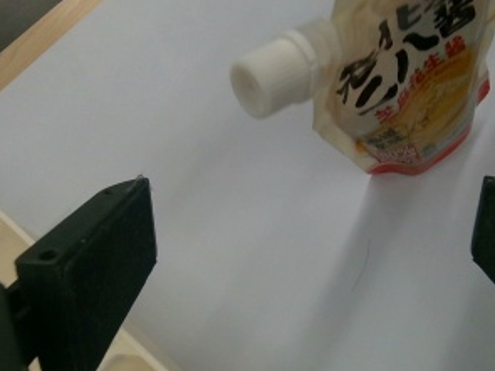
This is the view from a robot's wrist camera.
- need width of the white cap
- 1.6 cm
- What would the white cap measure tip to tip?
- 2.3 cm
